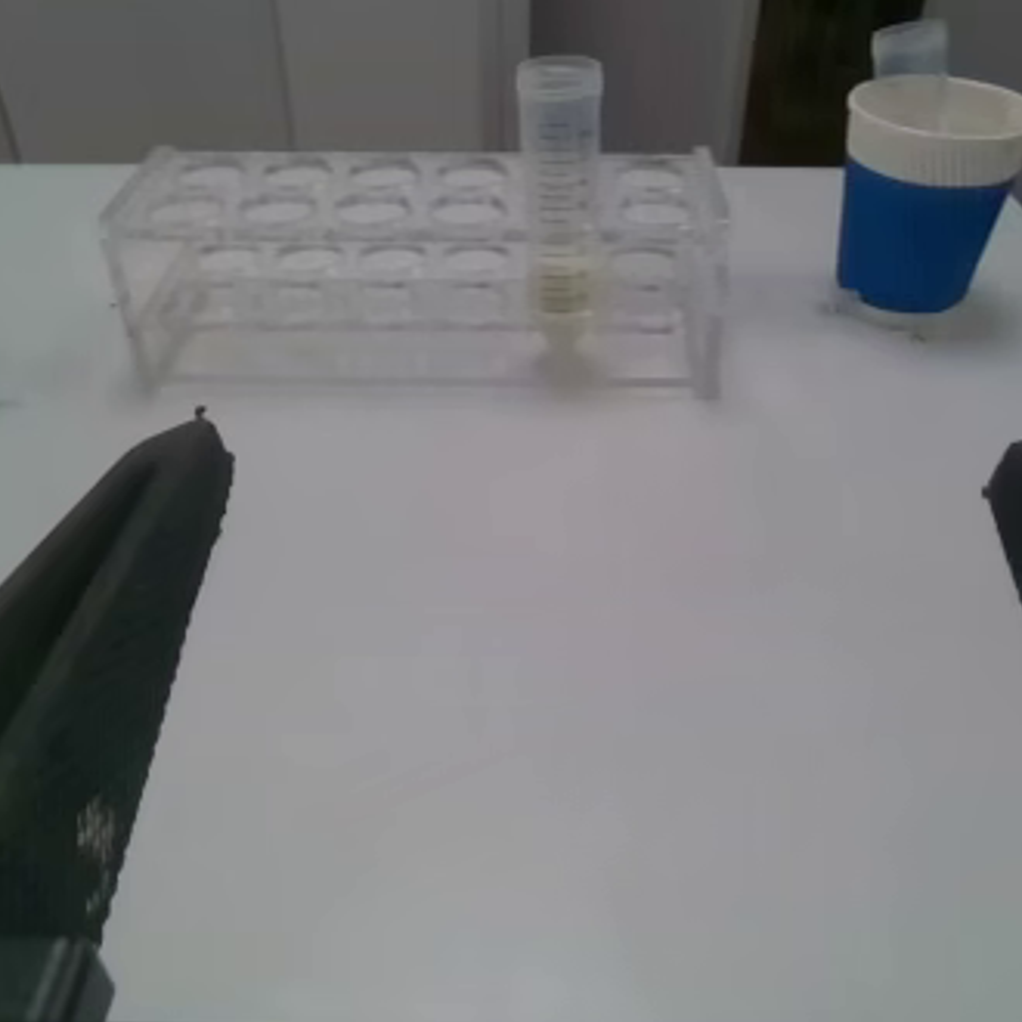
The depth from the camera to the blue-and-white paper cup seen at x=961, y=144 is 39.3 centimetres.
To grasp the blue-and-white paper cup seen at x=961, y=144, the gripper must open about 6.5 centimetres.
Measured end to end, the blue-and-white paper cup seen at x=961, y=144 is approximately 10.0 centimetres.
